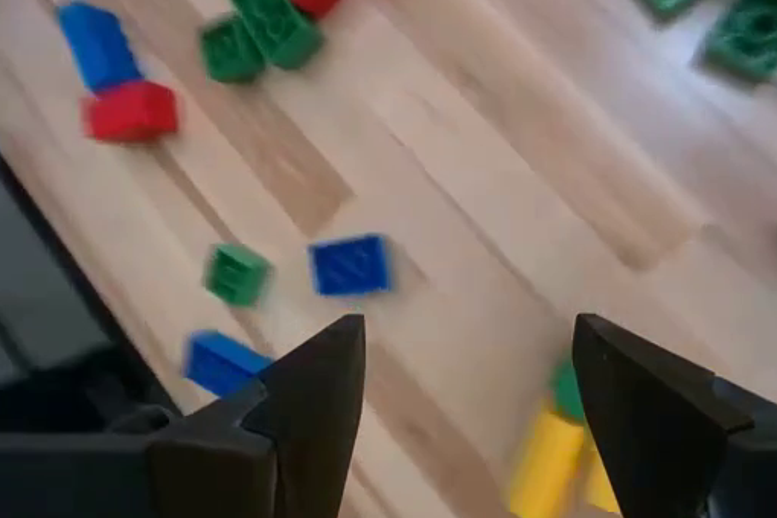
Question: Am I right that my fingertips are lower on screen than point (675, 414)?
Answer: No

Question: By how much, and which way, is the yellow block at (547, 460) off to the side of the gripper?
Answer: 54 mm to the right

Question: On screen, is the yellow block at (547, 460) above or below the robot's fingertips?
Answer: Below

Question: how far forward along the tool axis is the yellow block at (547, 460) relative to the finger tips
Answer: 101 mm

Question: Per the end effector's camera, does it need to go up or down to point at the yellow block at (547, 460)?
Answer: Down

